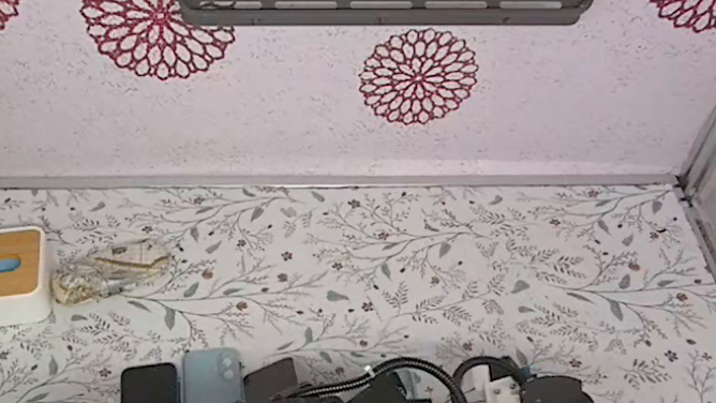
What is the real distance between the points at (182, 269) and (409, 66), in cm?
43.3
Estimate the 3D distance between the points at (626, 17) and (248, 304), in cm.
64.2
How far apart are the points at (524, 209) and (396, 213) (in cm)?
19.9
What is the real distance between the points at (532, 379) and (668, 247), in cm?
52.9
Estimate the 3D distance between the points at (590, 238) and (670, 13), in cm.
32.4
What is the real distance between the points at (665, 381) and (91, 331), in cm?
74.8
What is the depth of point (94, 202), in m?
1.213
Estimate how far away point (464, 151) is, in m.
1.262
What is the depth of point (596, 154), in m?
1.262
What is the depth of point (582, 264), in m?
1.149
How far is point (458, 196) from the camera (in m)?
1.230
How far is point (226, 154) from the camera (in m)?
1.256
